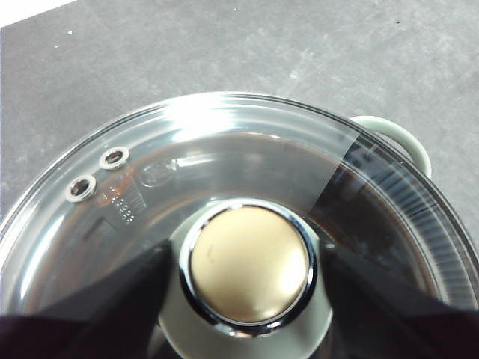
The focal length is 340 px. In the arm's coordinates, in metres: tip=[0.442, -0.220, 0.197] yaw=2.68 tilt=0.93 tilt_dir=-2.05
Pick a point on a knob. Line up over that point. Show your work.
Knob: at (251, 262)
Spot straight below the gripper: (244, 248)
Gap right in the image: about 0.001 m
Gap up in the image: about -0.012 m
Image right, in the arm's axes = (cos(yaw), sin(yaw)) = (cos(2.68), sin(2.68)) = (-0.895, 0.445)
Image up, in the arm's axes = (-sin(yaw), cos(yaw)) = (-0.445, -0.895)
Move = gap right * image right + gap up * image up = 0.001 * (-0.895, 0.445) + (-0.012) * (-0.445, -0.895) = (0.004, 0.011) m
Target = tip + move = (0.442, -0.220) + (0.004, 0.011) = (0.446, -0.209) m
Distance to move = sqrt(0.004^2 + 0.011^2) = 0.012 m
Lined up before the move (within 0.02 m)? 0.012 < 0.02, so yes
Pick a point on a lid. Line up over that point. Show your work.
Lid: at (225, 149)
Spot straight below the gripper: (244, 248)
Gap right in the image: about -0.011 m
Gap up in the image: about 0.081 m
Image right, in the arm's axes = (cos(yaw), sin(yaw)) = (cos(2.68), sin(2.68)) = (-0.895, 0.445)
Image up, in the arm's axes = (-sin(yaw), cos(yaw)) = (-0.445, -0.895)
Move = gap right * image right + gap up * image up = -0.011 * (-0.895, 0.445) + 0.081 * (-0.445, -0.895) = (-0.026, -0.077) m
Target = tip + move = (0.442, -0.220) + (-0.026, -0.077) = (0.416, -0.297) m
Distance to move = sqrt((-0.026)^2 + (-0.077)^2) = 0.081 m
Lined up before the move (within 0.02 m)? 0.081 >= 0.02, so no
